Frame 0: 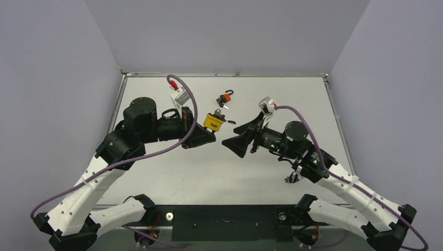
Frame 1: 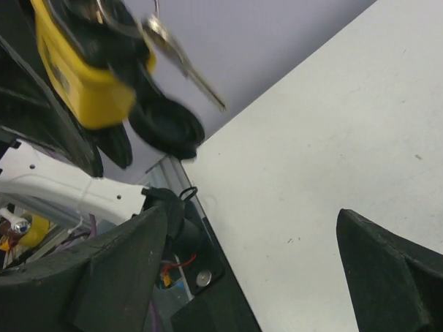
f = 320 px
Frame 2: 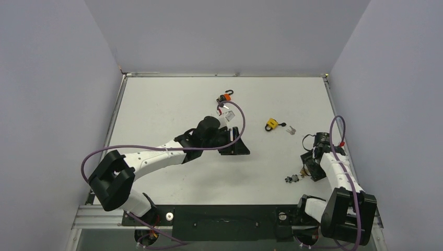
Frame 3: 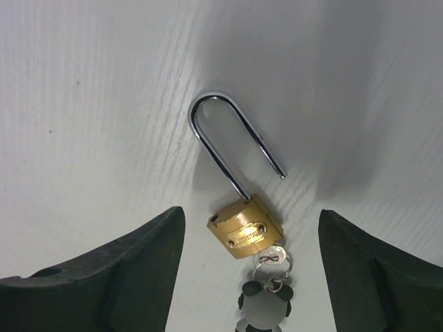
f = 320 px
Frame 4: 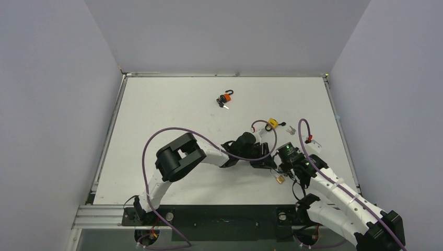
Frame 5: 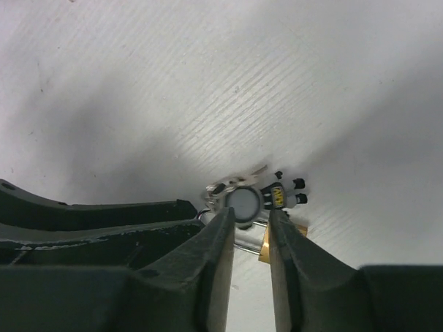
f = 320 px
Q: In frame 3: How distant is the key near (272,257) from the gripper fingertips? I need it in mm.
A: About 43 millimeters from the key near (272,257).
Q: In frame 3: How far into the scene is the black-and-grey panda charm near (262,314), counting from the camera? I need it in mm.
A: Estimated at 184 millimeters.
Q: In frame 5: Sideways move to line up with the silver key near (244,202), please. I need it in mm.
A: 5 millimeters left.
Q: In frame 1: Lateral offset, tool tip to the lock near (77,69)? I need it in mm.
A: Probably 54 millimeters left.
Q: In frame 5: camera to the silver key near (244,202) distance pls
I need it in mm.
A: About 205 millimeters from the camera.
